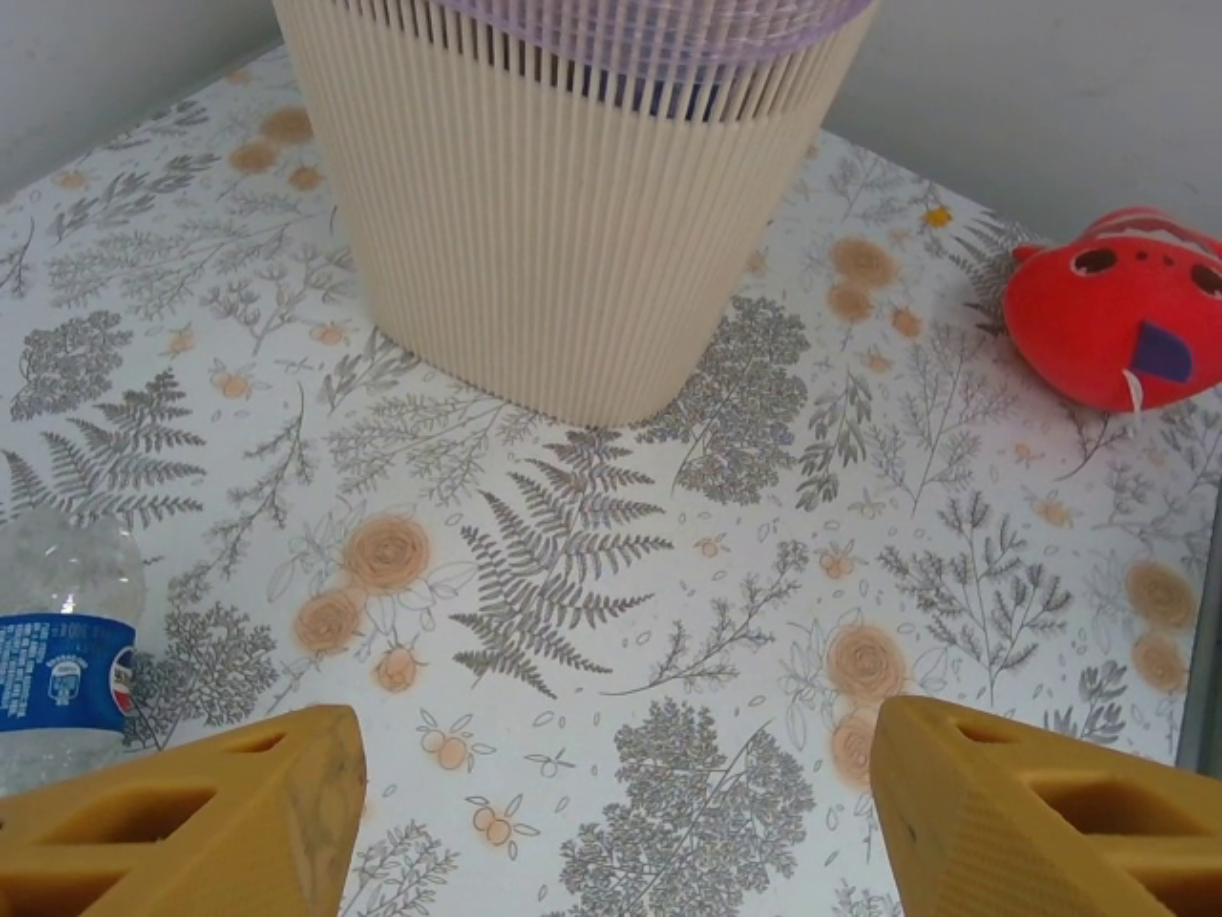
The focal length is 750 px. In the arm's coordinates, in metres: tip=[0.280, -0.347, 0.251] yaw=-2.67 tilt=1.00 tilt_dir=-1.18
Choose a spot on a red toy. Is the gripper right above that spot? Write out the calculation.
Red toy: pixel (1117, 306)
Spot straight below the gripper: (544, 866)
Gap right in the picture: about 0.297 m
Gap up in the picture: about 0.262 m
Picture right, in the arm's axes = (cos(yaw), sin(yaw)) = (cos(-2.67), sin(-2.67)) = (-0.891, -0.454)
Picture up, in the arm's axes = (-sin(yaw), cos(yaw)) = (0.454, -0.891)
Move = gap right * picture right + gap up * picture up = 0.297 * (-0.891, -0.454) + 0.262 * (0.454, -0.891) = (-0.146, -0.368) m
Target = tip + move = (0.280, -0.347) + (-0.146, -0.368) = (0.134, -0.715) m
Distance to move = sqrt((-0.146)^2 + (-0.368)^2) = 0.396 m
Lined up (within 0.02 m)? 0.396 >= 0.02, so no
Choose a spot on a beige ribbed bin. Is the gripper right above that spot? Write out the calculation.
Beige ribbed bin: pixel (573, 211)
Spot straight below the gripper: (544, 866)
Gap right in the picture: about -0.002 m
Gap up in the picture: about 0.204 m
Picture right, in the arm's axes = (cos(yaw), sin(yaw)) = (cos(-2.67), sin(-2.67)) = (-0.891, -0.454)
Picture up, in the arm's axes = (-sin(yaw), cos(yaw)) = (0.454, -0.891)
Move = gap right * picture right + gap up * picture up = -0.002 * (-0.891, -0.454) + 0.204 * (0.454, -0.891) = (0.094, -0.181) m
Target = tip + move = (0.280, -0.347) + (0.094, -0.181) = (0.374, -0.528) m
Distance to move = sqrt(0.094^2 + (-0.181)^2) = 0.204 m
Lined up (within 0.02 m)? 0.204 >= 0.02, so no
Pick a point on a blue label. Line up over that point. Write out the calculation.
Blue label: pixel (58, 660)
Spot straight below the gripper: (544, 866)
Gap right in the picture: about -0.179 m
Gap up in the picture: about 0.061 m
Picture right, in the arm's axes = (cos(yaw), sin(yaw)) = (cos(-2.67), sin(-2.67)) = (-0.891, -0.454)
Picture up, in the arm's axes = (-sin(yaw), cos(yaw)) = (0.454, -0.891)
Move = gap right * picture right + gap up * picture up = -0.179 * (-0.891, -0.454) + 0.061 * (0.454, -0.891) = (0.187, 0.027) m
Target = tip + move = (0.280, -0.347) + (0.187, 0.027) = (0.467, -0.320) m
Distance to move = sqrt(0.187^2 + 0.027^2) = 0.189 m
Already lined up (within 0.02 m)? 0.189 >= 0.02, so no
